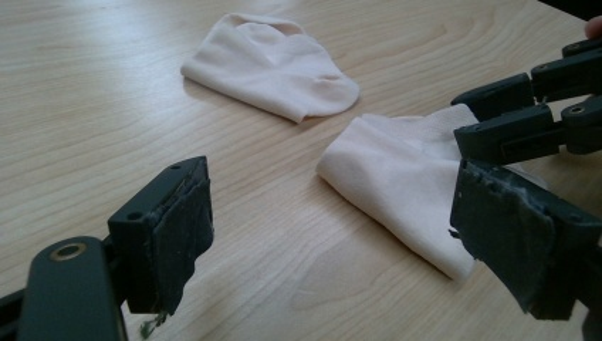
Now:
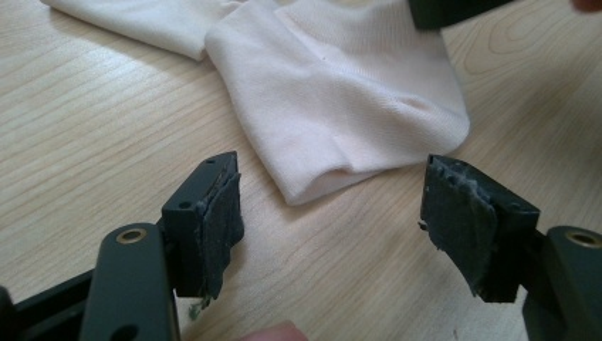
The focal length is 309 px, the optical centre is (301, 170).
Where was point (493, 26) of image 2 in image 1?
hidden
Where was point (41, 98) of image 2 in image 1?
[183, 145]
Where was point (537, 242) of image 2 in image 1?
on the gripper
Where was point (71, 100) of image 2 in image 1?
[204, 147]
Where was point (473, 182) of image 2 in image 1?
on the gripper
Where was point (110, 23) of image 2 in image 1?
[231, 90]
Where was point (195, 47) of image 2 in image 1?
[297, 113]
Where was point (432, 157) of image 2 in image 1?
on the gripper
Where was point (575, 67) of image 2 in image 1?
hidden
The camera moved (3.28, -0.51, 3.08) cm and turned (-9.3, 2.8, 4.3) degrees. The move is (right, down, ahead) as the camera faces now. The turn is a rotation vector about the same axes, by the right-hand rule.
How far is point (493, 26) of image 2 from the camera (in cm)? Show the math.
Match in image 1: hidden, so can't triangulate
Estimated depth ≈ 19.3 cm
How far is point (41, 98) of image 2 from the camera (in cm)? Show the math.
Match in image 1: (183, 145)
Lens distortion: small
With the camera's turn undone = (183, 145) rotated by (9.3, -2.8, -4.3) degrees = (159, 102)
Parallax in x = 159 − 41 = 118 px
Pixels from centre = 159 − 301 = -142 px
Depth = (focal length × move right − pixels from centre × move ahead) ÷ parallax = (309 × 3.28 − (-142) × 3.08) ÷ 118 = (1013.52 − (-437.36)) ÷ 118 = 1450.88 ÷ 118 = 12.3 cm
